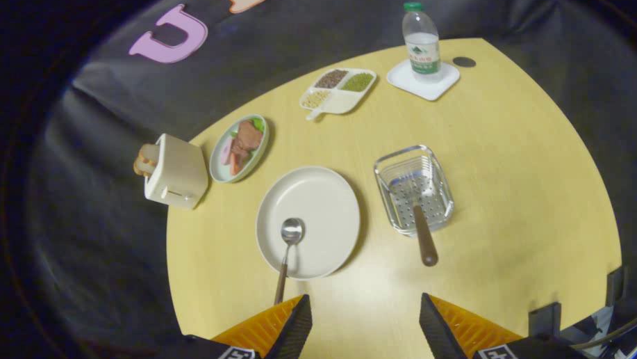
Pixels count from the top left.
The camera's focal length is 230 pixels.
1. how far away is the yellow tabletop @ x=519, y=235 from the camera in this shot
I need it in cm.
23.2 cm
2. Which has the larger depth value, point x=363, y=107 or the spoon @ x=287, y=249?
point x=363, y=107
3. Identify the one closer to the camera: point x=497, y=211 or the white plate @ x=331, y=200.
point x=497, y=211
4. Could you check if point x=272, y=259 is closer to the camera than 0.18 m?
nope
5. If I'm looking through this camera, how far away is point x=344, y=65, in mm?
576 mm
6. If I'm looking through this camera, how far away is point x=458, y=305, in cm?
22.9 cm
